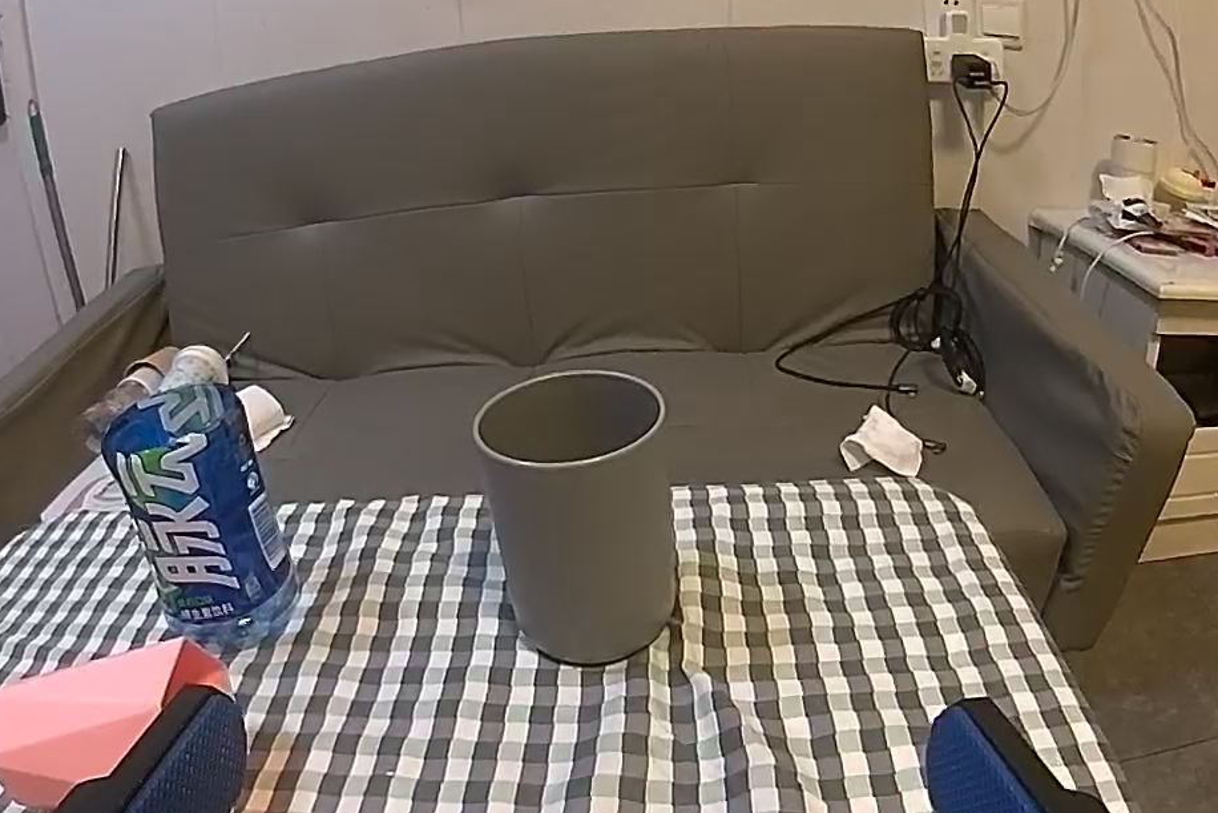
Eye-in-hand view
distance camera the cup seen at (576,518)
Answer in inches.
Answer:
11.4
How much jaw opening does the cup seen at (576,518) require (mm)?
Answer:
67
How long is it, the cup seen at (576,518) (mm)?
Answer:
119
